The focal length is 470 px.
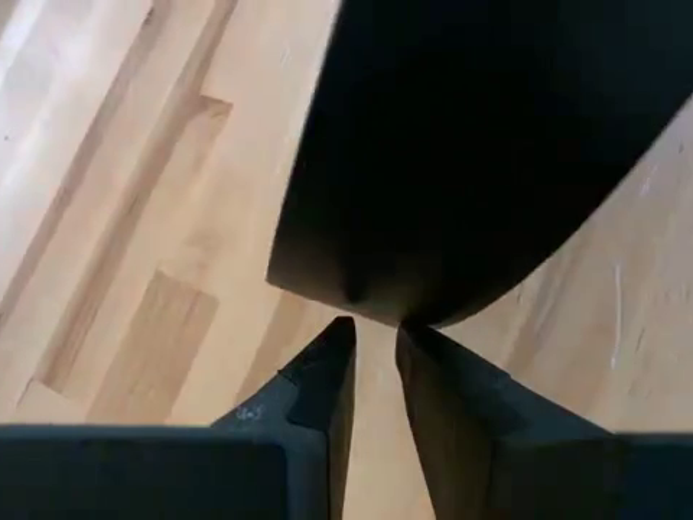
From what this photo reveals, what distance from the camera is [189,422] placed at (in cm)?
21.2

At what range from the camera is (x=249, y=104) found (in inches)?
9.85

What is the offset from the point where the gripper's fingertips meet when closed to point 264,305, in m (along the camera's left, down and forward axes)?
(0.045, 0.001, 0.110)

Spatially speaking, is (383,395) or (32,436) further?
(383,395)

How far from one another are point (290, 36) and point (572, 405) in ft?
0.74

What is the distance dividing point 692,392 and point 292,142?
0.20 meters

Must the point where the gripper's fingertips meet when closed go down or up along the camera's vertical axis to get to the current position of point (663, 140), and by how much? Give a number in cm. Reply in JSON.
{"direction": "up", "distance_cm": 7.1}

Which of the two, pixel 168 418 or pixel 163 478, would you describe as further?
pixel 168 418

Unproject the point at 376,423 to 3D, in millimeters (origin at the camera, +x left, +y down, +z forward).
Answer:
(-12, 68, 195)

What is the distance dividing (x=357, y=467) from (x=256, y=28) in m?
0.23

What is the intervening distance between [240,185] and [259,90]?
55 millimetres

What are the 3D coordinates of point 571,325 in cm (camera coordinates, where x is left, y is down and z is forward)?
(-9.0, 2.6, 19.0)

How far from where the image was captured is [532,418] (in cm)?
6.3

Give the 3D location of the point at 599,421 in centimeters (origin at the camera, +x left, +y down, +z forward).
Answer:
(-9.6, 6.1, 18.0)

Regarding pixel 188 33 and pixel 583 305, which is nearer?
pixel 583 305

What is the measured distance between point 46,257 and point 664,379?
0.30 metres

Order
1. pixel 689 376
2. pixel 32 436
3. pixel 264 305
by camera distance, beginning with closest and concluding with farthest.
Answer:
pixel 32 436
pixel 689 376
pixel 264 305

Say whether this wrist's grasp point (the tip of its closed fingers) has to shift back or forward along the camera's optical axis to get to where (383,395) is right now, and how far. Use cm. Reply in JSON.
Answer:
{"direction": "forward", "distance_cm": 8.8}

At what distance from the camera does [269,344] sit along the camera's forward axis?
0.21 m

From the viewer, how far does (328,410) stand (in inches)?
2.52

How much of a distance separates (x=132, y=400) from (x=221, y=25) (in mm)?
212

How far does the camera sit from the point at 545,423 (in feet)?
0.20

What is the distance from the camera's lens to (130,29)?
28.2cm

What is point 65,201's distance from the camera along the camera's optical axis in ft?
0.85

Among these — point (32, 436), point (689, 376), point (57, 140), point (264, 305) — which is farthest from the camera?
point (57, 140)

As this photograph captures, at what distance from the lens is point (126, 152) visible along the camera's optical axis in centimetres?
25.9

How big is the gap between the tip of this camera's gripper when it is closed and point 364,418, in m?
0.10
